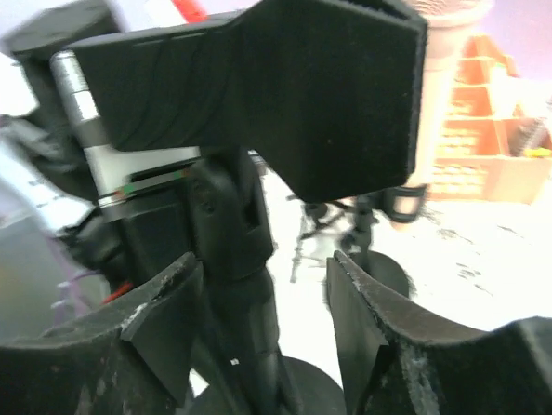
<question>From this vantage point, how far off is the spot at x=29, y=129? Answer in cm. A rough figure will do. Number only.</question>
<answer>26</answer>
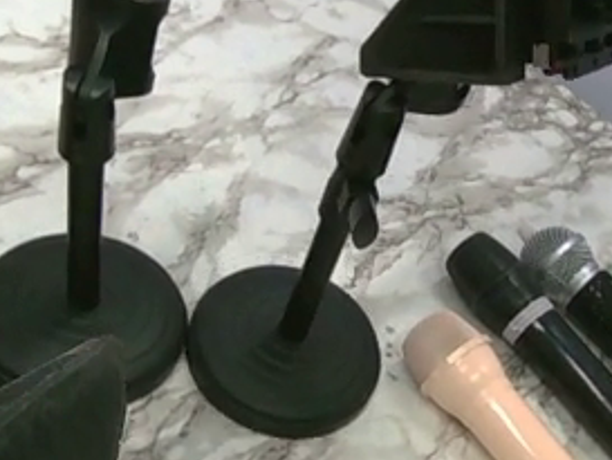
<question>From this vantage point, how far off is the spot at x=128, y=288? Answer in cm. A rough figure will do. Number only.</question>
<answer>50</answer>
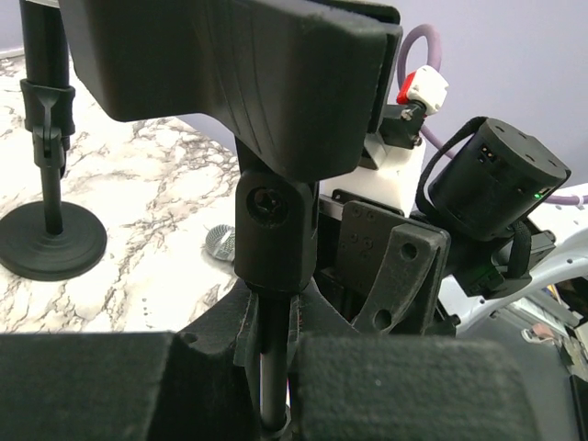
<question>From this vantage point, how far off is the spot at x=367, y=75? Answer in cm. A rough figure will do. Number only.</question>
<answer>6</answer>
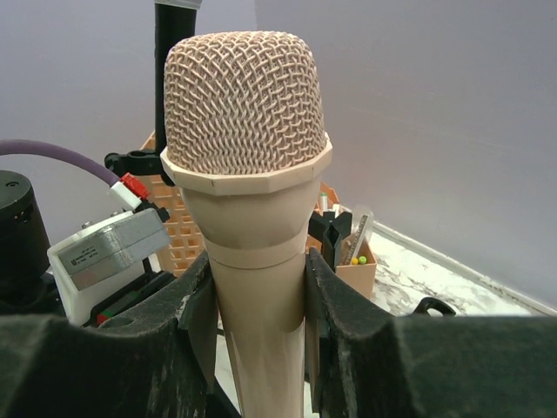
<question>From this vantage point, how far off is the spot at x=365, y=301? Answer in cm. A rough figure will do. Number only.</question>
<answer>9</answer>
